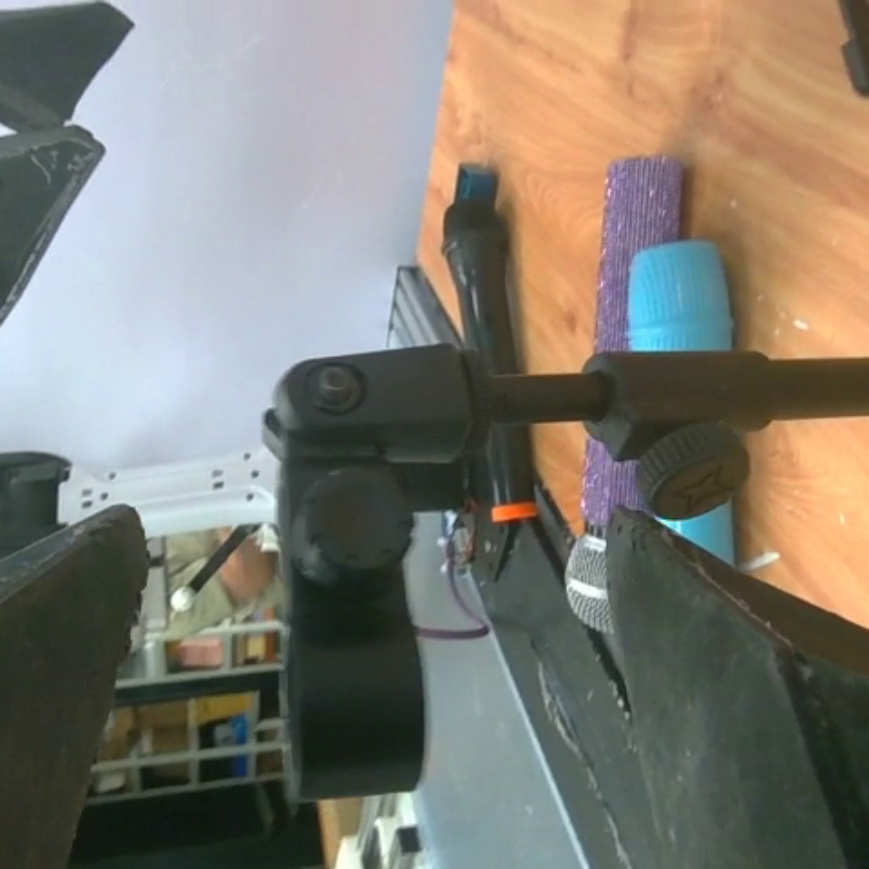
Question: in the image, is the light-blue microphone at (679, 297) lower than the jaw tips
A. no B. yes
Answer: A. no

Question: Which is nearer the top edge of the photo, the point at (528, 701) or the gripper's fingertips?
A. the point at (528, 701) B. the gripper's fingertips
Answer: B. the gripper's fingertips

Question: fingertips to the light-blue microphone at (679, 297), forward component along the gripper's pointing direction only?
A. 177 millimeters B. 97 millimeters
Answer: A. 177 millimeters

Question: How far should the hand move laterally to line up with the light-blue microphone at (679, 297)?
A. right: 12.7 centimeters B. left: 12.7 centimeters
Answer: A. right: 12.7 centimeters

